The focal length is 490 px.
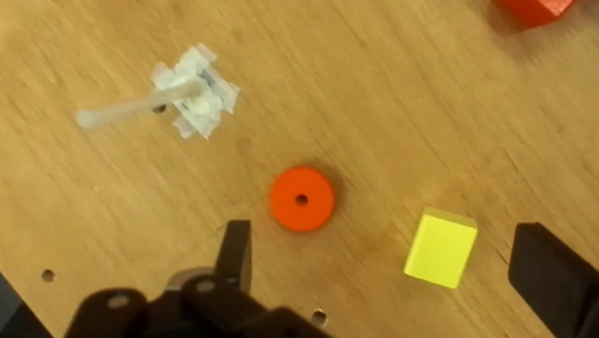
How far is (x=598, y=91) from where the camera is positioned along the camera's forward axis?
0.260 m

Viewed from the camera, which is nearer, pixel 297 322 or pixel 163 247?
pixel 297 322

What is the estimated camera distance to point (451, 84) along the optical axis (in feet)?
0.873

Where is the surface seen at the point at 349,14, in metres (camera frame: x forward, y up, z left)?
(0.266, 0.083, -0.027)

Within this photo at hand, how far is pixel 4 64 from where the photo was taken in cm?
28.7

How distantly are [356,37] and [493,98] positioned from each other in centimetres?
8.1

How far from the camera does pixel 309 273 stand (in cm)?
28.8

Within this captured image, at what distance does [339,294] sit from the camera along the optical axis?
0.289 metres

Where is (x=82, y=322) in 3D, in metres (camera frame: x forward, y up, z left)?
(0.099, -0.032, 0.045)

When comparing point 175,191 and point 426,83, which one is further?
point 175,191

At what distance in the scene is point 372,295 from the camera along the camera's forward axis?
287mm

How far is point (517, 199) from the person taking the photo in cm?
27.2

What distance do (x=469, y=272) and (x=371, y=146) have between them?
0.301 feet

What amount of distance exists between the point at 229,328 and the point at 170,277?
0.690ft

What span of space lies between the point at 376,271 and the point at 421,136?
0.082 meters

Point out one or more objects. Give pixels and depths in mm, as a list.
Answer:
- yellow block [440, 247]: 250 mm

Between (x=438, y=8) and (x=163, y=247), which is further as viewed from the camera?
(x=163, y=247)

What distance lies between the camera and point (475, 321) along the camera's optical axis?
0.930 ft
